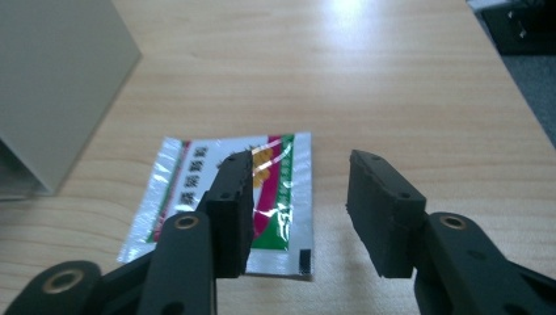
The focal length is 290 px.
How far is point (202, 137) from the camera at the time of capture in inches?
6.66

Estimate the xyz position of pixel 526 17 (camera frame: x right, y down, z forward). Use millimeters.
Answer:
(1069, -598, 1218)

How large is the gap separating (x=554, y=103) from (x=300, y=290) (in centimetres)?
126.7

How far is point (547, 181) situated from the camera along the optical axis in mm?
132

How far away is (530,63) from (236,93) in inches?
53.58

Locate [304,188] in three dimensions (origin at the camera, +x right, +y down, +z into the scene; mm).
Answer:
(13, 15, 135)

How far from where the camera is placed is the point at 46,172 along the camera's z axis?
15.0 cm

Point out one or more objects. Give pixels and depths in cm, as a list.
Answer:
- sachet (270, 200): 13.3 cm

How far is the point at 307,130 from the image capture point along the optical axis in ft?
0.535

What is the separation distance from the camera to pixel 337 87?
17.9 centimetres

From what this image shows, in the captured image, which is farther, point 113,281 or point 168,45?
point 168,45

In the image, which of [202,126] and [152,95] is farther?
[152,95]

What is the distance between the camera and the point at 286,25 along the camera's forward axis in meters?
0.226

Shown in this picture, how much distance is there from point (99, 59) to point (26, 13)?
45mm

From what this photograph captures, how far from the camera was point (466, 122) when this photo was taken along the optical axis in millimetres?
154

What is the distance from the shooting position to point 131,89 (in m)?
0.202

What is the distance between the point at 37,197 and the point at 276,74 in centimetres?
15.9

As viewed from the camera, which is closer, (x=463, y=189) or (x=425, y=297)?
(x=425, y=297)
